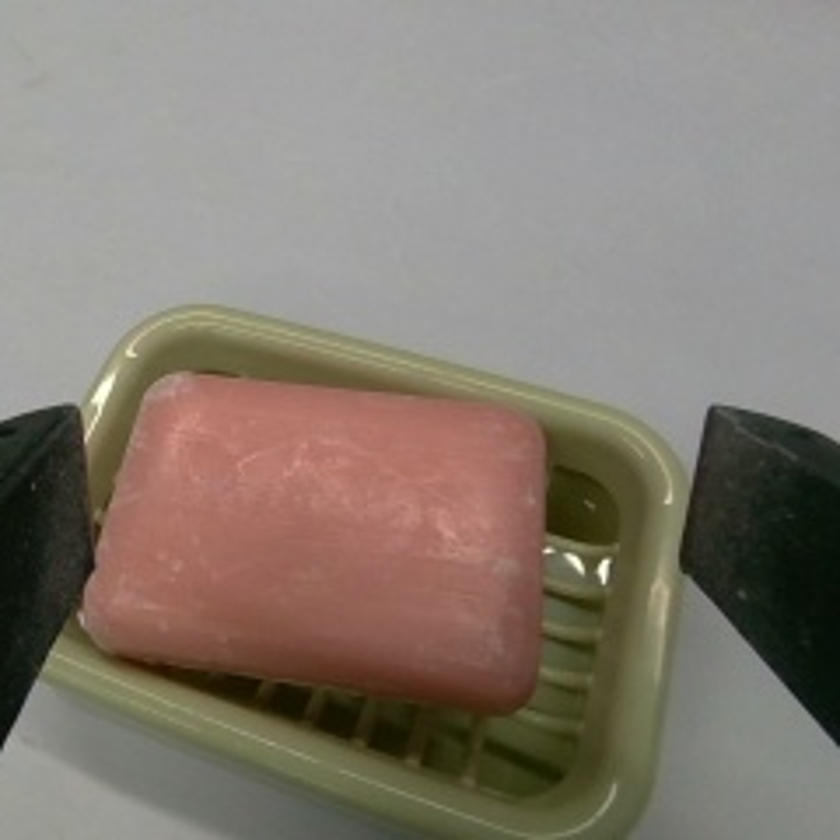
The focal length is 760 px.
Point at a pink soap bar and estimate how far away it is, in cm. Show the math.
Location: (323, 533)
Opposite edges: (109, 504), (542, 565)
Apparent size = √((542 - 109)² + (565 - 504)²) = 437 px
Actual size ≈ 7.6 cm
Distance = focal length · actual size / apparent size = 760 · 7.6 / 437 = 13.2 cm
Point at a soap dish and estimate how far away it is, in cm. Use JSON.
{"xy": [540, 771], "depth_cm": 12.9}
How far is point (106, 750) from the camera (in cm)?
15.7
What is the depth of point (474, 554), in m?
0.125
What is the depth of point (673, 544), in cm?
13.8
